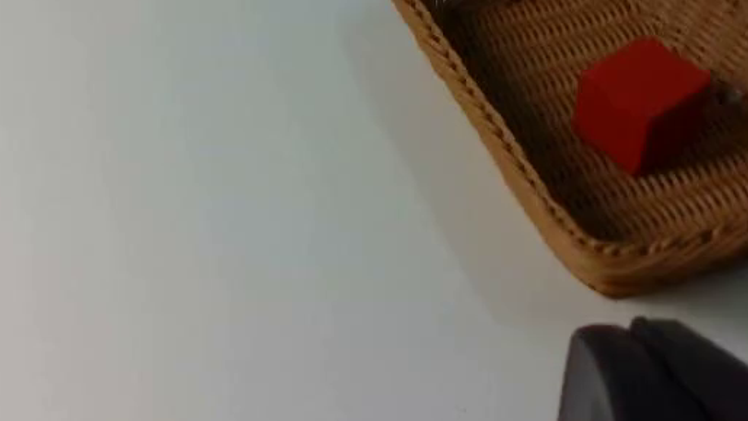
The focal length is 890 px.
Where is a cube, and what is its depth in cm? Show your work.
Location: (642, 97)
Edge pixels: (592, 66), (691, 140)
Span in the image = sqrt((691 - 592)**2 + (140 - 66)**2) = 124 px
Real span ~ 7.0 cm
Distance from the camera = focal length * real span / span in the image = 890 * 7.0 / 124 = 50.2 cm
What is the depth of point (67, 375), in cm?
47.1
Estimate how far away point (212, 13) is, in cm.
68.3
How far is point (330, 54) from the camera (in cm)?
63.2
